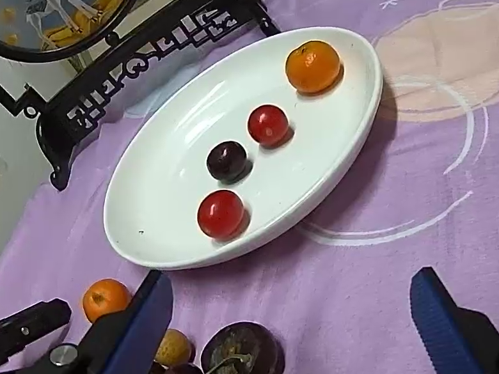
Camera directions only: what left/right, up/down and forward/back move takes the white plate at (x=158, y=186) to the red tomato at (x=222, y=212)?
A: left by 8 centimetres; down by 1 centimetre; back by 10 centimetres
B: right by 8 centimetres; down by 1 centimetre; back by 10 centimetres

B

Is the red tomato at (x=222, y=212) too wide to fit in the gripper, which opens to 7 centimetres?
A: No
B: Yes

A

